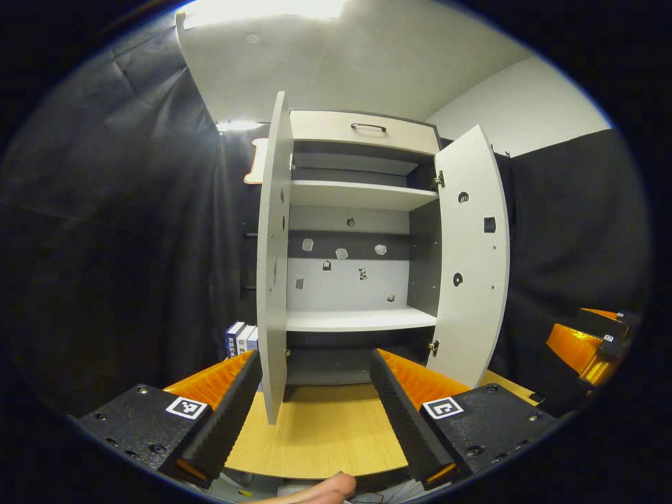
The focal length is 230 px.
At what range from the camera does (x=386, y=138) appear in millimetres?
582

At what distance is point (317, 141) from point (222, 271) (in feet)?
2.363

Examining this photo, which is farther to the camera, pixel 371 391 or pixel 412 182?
pixel 412 182

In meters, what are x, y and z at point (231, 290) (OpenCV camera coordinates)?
(-0.459, 0.191, 0.897)

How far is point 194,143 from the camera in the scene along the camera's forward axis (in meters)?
0.641

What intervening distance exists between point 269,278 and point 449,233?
0.486 metres

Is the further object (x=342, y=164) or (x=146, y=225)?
(x=342, y=164)

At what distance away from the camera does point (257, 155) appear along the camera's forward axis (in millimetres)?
925

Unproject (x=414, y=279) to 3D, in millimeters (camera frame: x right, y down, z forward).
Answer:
(298, 116, 802)

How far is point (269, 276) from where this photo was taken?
13.44 inches

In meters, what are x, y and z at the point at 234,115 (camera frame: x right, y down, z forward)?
(-0.719, -1.167, 1.252)

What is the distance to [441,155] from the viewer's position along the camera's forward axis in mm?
557

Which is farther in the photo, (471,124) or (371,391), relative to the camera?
(471,124)

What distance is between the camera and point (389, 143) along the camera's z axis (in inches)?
22.94

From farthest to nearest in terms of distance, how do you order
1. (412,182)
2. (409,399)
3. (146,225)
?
(412,182) > (146,225) > (409,399)

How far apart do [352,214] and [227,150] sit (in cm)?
73.1

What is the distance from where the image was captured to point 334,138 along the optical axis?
564mm

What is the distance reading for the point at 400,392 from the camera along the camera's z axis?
92 mm

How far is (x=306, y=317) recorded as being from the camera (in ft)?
2.214

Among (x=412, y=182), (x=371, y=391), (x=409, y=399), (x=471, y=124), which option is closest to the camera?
(x=409, y=399)

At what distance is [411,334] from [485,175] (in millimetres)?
666

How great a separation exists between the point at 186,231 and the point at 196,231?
72 millimetres

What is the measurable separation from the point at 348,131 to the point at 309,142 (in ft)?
0.398
